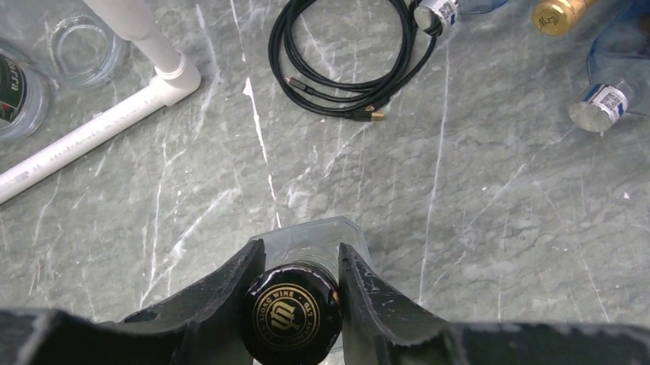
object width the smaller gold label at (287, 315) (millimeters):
19
